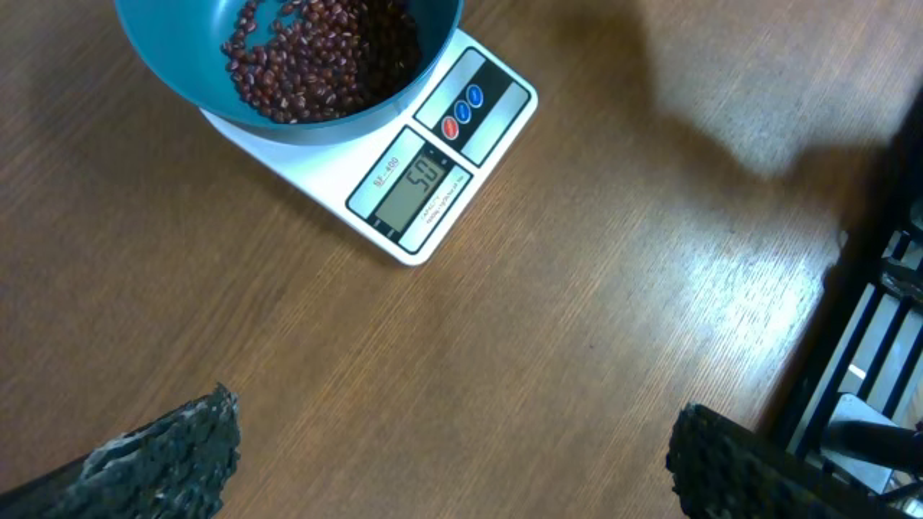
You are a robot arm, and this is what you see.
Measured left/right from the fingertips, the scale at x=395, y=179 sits 4 centimeters to the left.
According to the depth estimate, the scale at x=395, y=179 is 30 centimeters from the camera.
